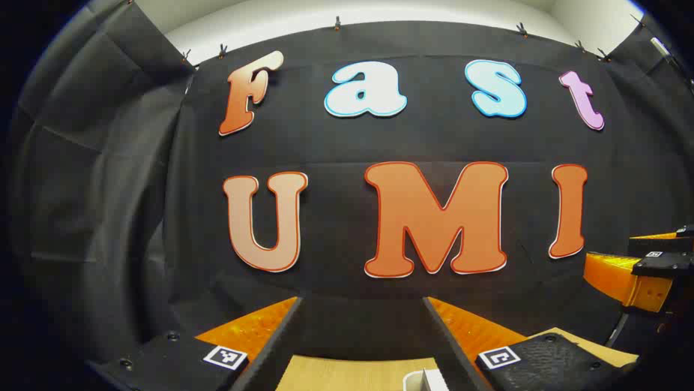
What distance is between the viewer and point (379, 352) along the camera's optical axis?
0.606m

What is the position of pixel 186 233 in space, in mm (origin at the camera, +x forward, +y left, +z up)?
(641, 517, -140)

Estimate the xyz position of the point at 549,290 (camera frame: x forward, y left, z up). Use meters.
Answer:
(0.400, -0.512, -0.285)

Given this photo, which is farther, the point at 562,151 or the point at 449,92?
the point at 449,92

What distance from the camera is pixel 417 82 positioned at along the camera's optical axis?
0.581 m

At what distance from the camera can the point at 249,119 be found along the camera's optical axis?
62.0 cm

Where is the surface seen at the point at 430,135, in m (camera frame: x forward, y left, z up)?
(0.568, -0.213, 0.174)

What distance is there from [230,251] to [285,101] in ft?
1.688

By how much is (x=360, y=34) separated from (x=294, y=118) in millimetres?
385

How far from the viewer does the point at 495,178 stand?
480mm

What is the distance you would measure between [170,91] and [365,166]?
0.792 m

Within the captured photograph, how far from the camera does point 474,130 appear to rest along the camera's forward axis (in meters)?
0.521

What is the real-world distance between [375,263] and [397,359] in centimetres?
43.8

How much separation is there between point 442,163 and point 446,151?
43mm

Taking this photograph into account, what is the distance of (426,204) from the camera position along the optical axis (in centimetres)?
54.3

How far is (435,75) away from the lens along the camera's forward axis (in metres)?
0.572

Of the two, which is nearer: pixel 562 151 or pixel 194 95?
pixel 562 151

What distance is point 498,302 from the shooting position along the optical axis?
0.471 m

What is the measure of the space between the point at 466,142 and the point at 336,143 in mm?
331

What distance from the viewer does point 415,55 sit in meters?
0.581
